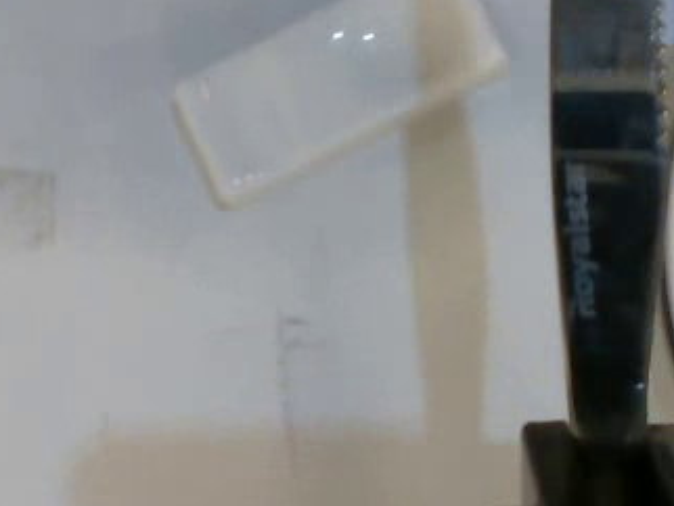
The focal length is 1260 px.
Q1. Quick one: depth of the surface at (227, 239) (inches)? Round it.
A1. 12 in

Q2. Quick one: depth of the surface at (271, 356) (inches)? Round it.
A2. 12 in

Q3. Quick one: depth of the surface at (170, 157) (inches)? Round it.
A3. 12 in

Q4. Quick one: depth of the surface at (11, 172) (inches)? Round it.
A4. 12 in

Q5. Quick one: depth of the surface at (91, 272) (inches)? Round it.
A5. 12 in

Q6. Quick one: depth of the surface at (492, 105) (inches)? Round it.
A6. 12 in

